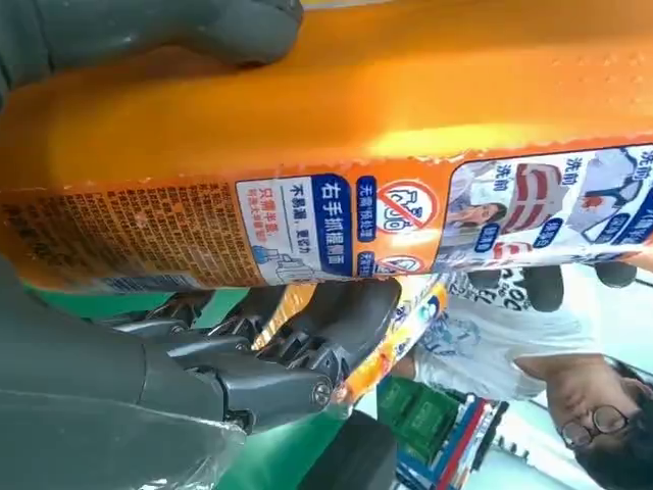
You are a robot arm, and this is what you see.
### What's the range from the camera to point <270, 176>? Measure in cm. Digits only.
9.2

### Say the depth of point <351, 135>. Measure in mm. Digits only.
90

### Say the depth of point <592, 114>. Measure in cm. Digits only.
8.9

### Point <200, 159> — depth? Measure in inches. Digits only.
3.6

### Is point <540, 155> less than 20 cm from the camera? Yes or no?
Yes

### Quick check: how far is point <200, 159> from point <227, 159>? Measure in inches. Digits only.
0.2

